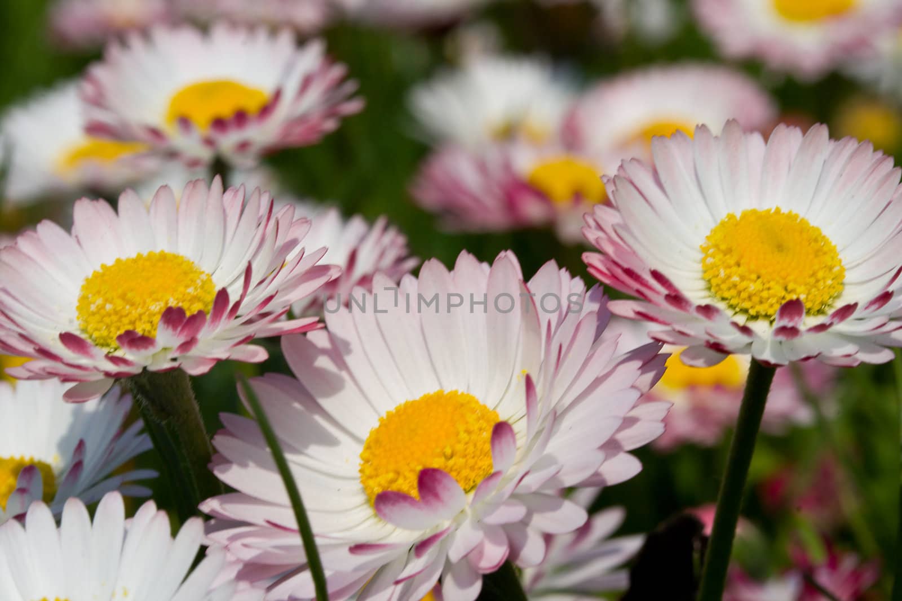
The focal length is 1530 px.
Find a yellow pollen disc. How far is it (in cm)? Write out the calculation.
Position in the image: (428, 443)
Edges: (360, 468), (499, 417)
Apparent size = sqrt((499 - 360)^2 + (468 - 417)^2) = 148 px
Real size ≈ 1.2 cm
Distance = focal length * real size / apparent size = 1530 * 1.2 / 148 = 12.4 cm
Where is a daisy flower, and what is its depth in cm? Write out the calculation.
Position in the image: (216, 94)
Edges: (81, 91), (360, 102)
Apparent size = sqrt((360 - 81)^2 + (102 - 91)^2) = 279 px
Real size ≈ 3.5 cm
Distance = focal length * real size / apparent size = 1530 * 3.5 / 279 = 19.2 cm
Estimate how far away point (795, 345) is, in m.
0.116
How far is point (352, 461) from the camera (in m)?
0.126
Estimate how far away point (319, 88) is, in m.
0.178
